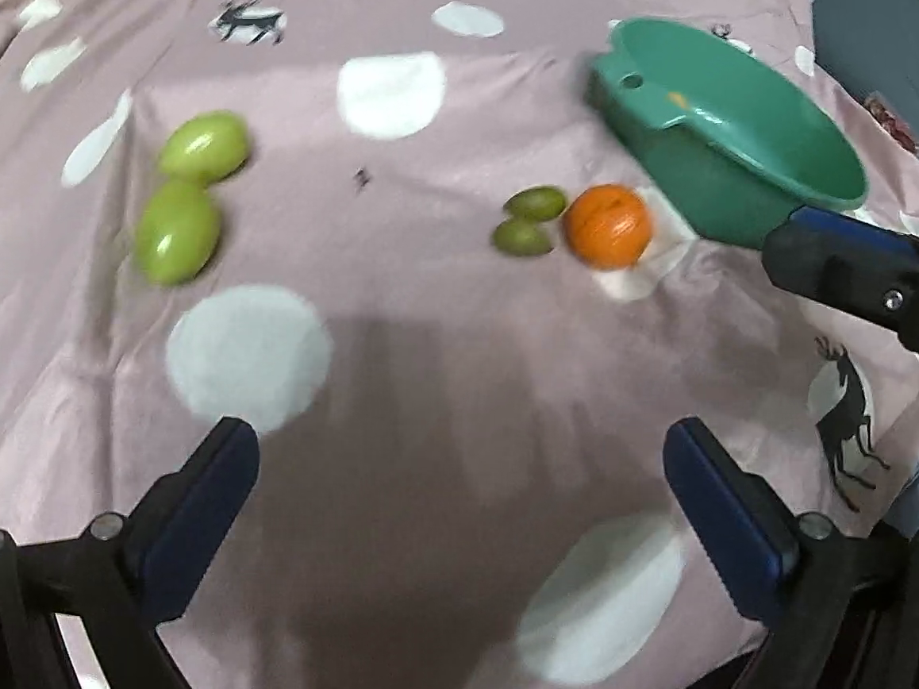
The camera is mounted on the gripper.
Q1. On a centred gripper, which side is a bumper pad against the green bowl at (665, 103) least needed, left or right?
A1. left

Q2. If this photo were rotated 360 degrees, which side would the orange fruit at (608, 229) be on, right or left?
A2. right

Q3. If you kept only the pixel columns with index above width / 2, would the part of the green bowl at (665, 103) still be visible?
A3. yes

